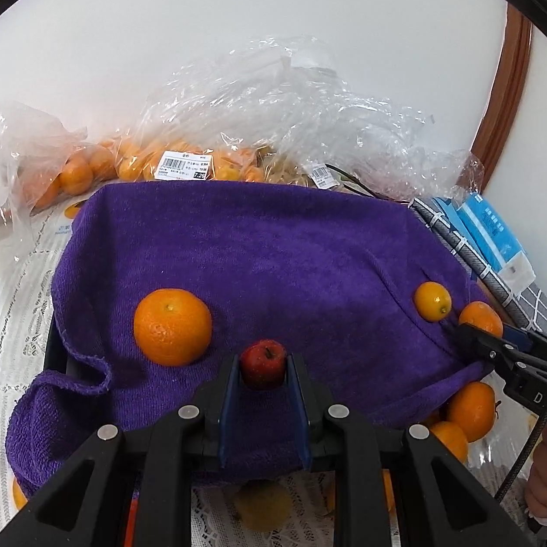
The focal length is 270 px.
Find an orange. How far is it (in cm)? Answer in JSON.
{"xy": [173, 326], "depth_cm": 11.8}
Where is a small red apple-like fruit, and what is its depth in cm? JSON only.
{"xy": [263, 363], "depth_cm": 10.7}
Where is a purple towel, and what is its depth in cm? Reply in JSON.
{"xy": [266, 261], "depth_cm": 20.2}
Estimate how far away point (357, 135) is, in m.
0.335
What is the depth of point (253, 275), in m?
0.189
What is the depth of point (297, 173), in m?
0.277
